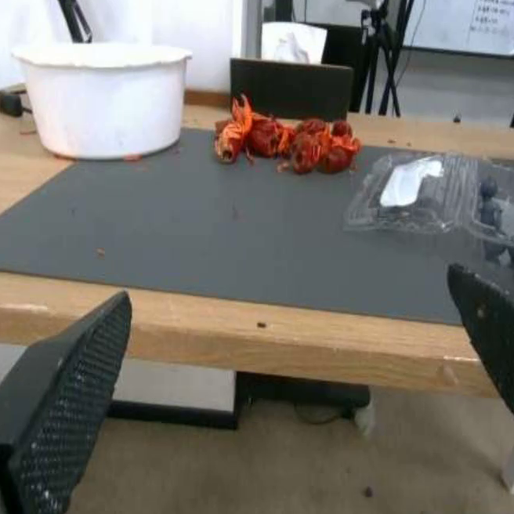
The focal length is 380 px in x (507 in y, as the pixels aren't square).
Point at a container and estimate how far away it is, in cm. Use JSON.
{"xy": [105, 98], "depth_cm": 43.6}
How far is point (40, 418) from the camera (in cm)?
7.4
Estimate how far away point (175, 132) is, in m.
0.530
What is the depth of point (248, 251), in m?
0.320
